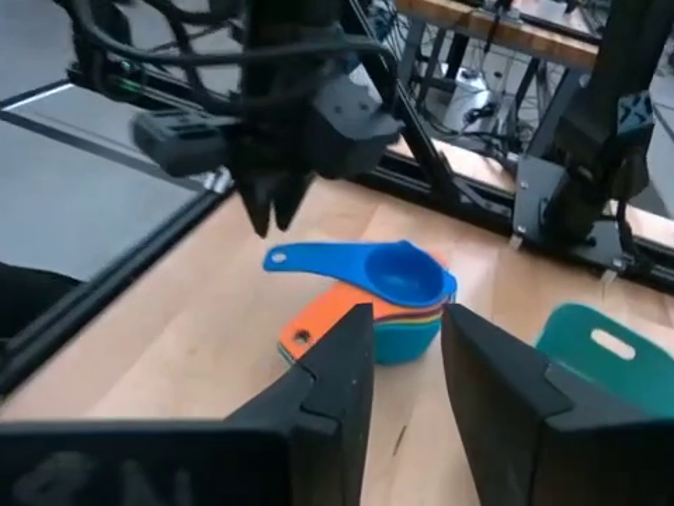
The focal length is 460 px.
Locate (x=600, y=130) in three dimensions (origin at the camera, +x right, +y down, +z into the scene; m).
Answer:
(0.245, -0.115, 0.399)

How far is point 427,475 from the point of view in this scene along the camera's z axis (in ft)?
0.925

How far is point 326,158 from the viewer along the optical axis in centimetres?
27.1

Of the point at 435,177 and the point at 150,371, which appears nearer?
the point at 150,371

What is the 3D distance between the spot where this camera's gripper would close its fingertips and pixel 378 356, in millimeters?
234

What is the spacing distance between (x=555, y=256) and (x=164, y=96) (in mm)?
504

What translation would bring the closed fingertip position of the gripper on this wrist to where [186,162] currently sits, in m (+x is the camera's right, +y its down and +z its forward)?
(-0.101, -0.068, 0.146)

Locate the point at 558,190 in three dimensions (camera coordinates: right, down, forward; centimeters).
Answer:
(24.9, -7.0, 48.7)

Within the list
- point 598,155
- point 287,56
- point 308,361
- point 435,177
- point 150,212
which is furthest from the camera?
point 150,212

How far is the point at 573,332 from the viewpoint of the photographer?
1.157 ft

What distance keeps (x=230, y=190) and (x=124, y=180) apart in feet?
4.265

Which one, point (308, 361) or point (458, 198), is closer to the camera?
point (308, 361)

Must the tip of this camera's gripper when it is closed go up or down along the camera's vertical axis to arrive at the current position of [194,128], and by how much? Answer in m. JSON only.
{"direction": "up", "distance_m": 0.088}

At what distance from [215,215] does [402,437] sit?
0.901 feet

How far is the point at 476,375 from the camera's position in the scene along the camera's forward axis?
82mm

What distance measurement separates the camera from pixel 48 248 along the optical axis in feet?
4.301

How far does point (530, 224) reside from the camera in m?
0.493

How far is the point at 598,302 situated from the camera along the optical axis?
0.445 m

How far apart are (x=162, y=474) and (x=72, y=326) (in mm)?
338

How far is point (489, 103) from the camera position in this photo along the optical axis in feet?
8.907

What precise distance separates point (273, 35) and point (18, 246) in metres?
1.333

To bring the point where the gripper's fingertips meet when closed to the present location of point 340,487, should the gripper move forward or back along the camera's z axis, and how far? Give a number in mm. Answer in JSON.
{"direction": "back", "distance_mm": 50}

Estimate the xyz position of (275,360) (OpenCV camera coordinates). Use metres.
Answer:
(-0.044, 0.078, 0.333)

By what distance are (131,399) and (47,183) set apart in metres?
1.514

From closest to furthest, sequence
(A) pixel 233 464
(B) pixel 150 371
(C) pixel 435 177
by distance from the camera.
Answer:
(A) pixel 233 464
(B) pixel 150 371
(C) pixel 435 177

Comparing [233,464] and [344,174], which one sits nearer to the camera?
[233,464]

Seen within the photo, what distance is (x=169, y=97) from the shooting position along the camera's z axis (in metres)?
0.566
